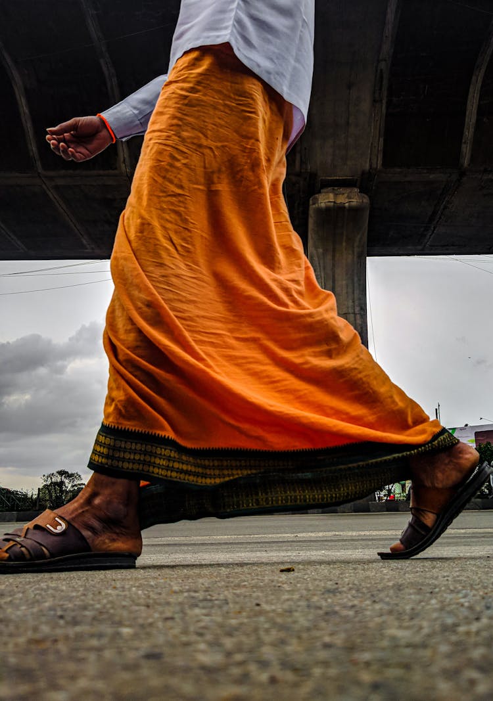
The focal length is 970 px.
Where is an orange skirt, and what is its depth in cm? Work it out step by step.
Position in the image: (230, 304)
Edges: (181, 59), (265, 466)
Apparent size = √((265 - 181)² + (466 - 59)²) = 416 px
Actual size ≈ 84.0 cm
Depth = focal length · actual size / apparent size = 970 · 84.0 / 416 = 195.9 cm
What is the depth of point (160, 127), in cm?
204.6
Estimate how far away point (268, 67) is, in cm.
215.0
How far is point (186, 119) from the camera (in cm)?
205.5
